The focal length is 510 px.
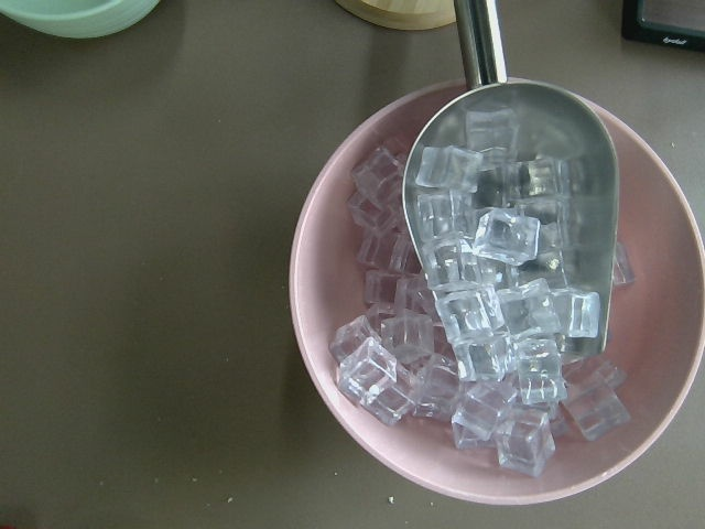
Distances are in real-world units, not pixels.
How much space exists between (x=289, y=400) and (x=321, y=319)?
79mm

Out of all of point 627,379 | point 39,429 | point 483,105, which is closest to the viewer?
point 483,105

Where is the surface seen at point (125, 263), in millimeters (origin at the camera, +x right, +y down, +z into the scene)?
(-147, 1, 328)

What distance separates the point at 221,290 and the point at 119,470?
0.409ft

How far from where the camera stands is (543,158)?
0.256m

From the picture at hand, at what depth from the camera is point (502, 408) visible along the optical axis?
0.827ft

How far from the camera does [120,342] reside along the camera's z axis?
1.053 ft

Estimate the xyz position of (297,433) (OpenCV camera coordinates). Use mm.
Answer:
(-35, 107, 319)

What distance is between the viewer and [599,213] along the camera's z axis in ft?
0.806

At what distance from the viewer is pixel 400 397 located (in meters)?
0.267

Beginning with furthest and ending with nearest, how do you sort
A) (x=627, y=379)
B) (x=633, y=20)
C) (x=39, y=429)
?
(x=633, y=20) > (x=39, y=429) > (x=627, y=379)

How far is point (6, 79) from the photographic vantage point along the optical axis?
0.338 metres

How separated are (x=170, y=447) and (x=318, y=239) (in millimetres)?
167

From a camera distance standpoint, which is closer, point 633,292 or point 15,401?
point 633,292

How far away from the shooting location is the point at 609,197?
0.238 metres

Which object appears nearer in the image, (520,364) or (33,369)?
(520,364)

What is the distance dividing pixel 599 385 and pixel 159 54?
0.340 metres

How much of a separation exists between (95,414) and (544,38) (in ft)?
1.296

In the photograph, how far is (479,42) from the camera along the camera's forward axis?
0.752ft

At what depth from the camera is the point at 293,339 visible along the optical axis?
0.327 m

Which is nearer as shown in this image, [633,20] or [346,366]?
[346,366]

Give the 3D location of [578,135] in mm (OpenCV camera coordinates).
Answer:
(106, -60, 240)

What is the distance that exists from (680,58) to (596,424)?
0.922ft
